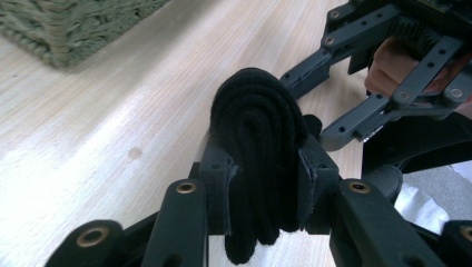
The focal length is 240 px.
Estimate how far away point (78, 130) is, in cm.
11.0
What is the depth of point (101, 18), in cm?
11.8
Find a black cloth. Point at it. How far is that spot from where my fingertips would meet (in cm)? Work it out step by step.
Where the fingertips would meet: pixel (257, 149), depth: about 11.4 cm
Black cloth: pixel (257, 127), depth: about 8.6 cm
Ahead = object depth - fingertip depth = 8.6 - 11.4 = -2.8 cm
Right of the fingertips: about -0.2 cm
Down from the fingertips: about -1.0 cm
Distance = sqrt(ahead^2 + right^2 + down^2) = sqrt((-2.8)^2 + (-0.2)^2 + (-1.0)^2) = 3.0 cm
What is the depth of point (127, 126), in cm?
12.2
